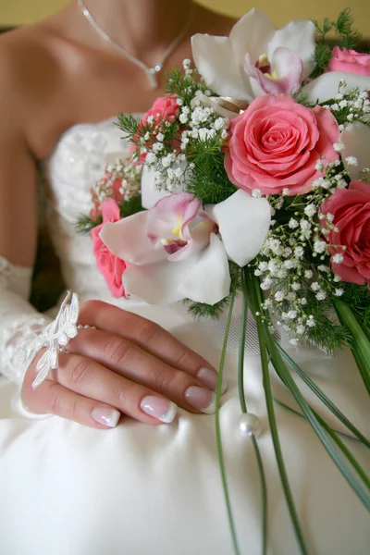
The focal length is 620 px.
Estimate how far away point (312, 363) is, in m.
0.37
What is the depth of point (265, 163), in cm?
29.9
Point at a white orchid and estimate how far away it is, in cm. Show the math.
Location: (187, 246)
Edge pixels: (115, 255), (268, 224)
Span in the image = sqrt((268 - 115)^2 + (255 - 224)^2) = 156 px
True span: about 8.2 cm
Distance from the camera = focal length * true span / span in the image = 620 * 8.2 / 156 = 32.6 cm
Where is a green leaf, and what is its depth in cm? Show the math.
Location: (271, 412)
Edge pixels: (246, 267), (304, 553)
Span in the image = sqrt((304 - 246)^2 + (553 - 267)^2) = 292 px
True span: about 13.4 cm
Distance from the camera = focal length * true span / span in the image = 620 * 13.4 / 292 = 28.5 cm
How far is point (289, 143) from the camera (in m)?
0.30
